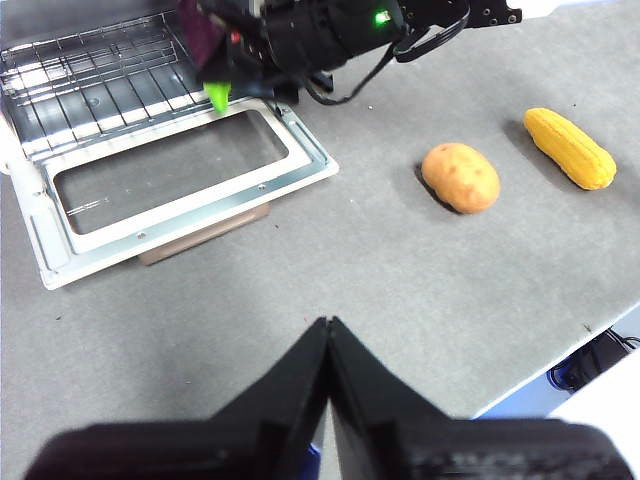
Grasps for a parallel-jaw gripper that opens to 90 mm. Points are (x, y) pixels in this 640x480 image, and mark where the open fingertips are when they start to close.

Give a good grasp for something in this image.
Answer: [[420, 176], [500, 194]]

